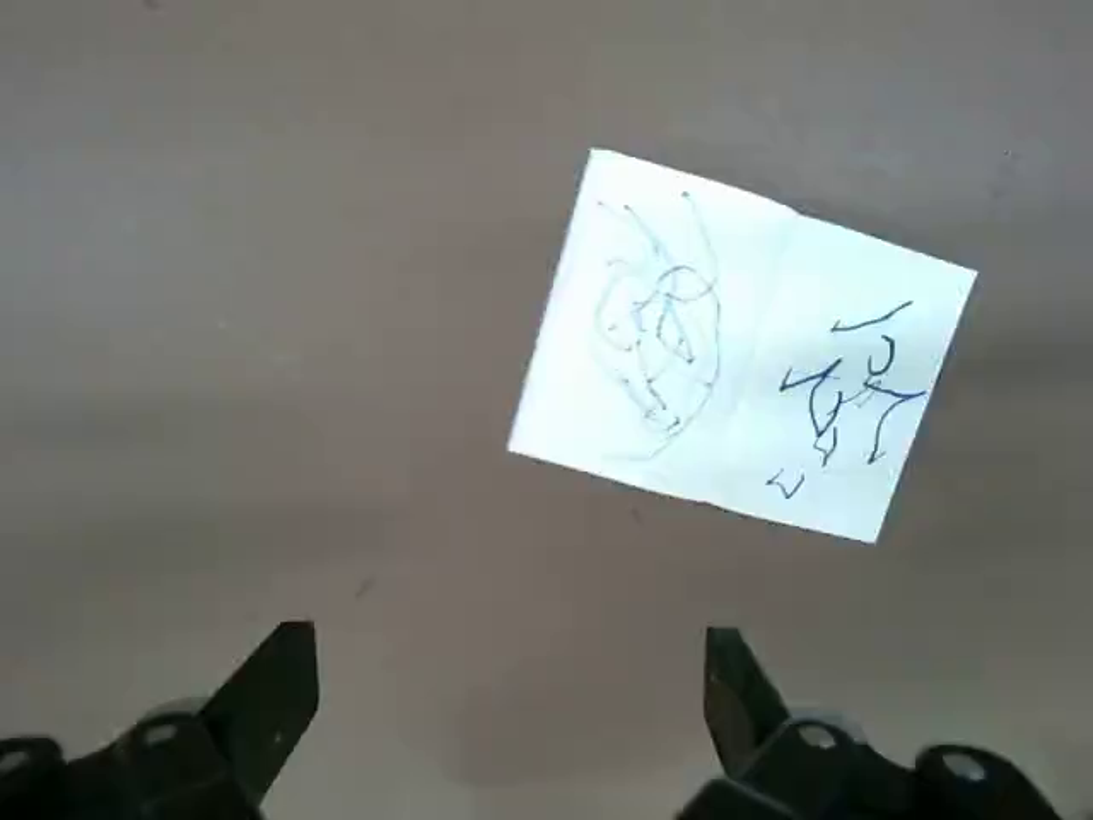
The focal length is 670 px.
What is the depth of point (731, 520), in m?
0.481
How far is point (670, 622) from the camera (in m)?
0.496
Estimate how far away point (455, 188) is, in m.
0.430
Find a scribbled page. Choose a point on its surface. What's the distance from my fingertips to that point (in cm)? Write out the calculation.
Where the fingertips would meet: at (514, 634), depth ~ 15.6 cm
Scribbled page: at (738, 357), depth ~ 45.1 cm
Ahead = object depth - fingertip depth = 45.1 - 15.6 = 29.5 cm
Right of the fingertips ~ 13.7 cm
Down from the fingertips ~ -9.3 cm
Straight-line distance = sqrt(ahead**2 + right**2 + down**2) = sqrt(29.5**2 + 13.7**2 + (-9.3)**2) = 33.8 cm
